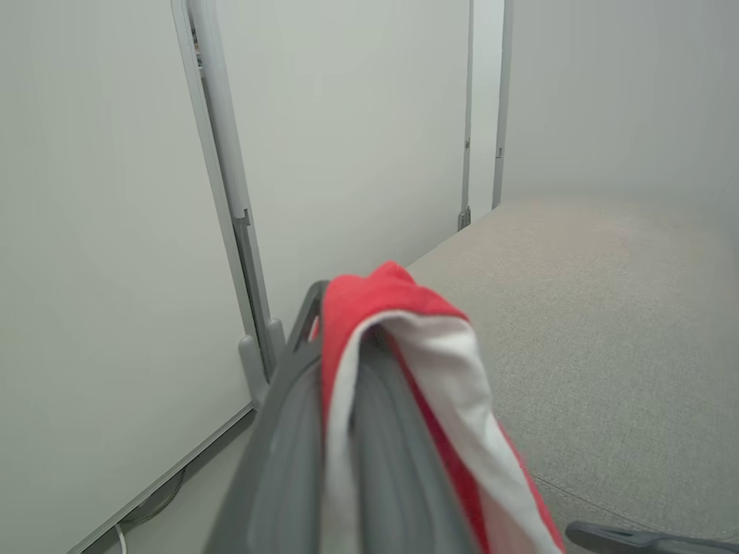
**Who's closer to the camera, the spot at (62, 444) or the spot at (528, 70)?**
the spot at (62, 444)

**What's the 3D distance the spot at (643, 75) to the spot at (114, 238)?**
139.5 cm

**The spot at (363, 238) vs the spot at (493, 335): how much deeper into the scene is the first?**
53.4 cm

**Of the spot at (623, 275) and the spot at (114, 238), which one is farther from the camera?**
the spot at (623, 275)

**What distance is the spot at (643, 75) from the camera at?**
108.1 cm

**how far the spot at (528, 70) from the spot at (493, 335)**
110.7 cm

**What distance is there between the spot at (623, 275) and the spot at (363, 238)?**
61.1 cm

